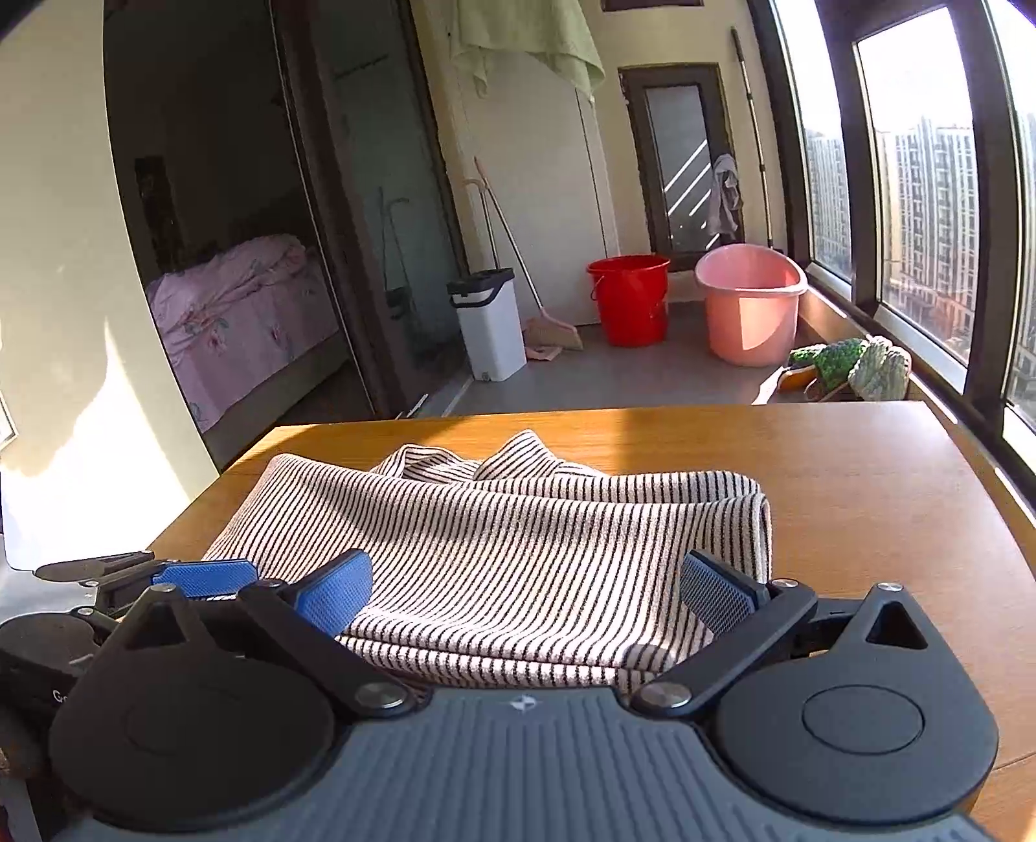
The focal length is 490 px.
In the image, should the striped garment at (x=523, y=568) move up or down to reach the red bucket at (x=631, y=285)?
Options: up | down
up
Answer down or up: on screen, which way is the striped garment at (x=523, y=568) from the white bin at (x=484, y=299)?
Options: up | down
down
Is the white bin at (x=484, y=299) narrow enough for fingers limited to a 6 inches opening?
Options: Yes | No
No
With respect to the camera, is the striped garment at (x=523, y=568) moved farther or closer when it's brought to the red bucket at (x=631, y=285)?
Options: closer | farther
farther
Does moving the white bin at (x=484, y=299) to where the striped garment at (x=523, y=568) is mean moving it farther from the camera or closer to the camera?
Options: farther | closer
closer
